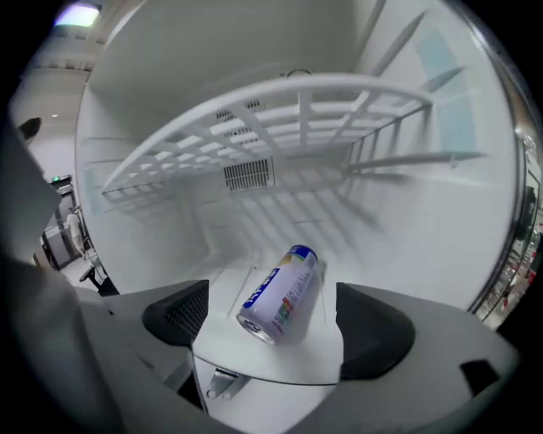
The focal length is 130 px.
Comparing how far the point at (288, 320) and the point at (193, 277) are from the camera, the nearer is the point at (288, 320).
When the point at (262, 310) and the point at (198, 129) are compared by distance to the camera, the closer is the point at (198, 129).
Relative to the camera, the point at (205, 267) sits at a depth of 266 millimeters.
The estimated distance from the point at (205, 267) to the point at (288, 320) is 223 millimeters.
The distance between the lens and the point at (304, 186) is 218 millimeters.
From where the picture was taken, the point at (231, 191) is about 251 millimeters away.
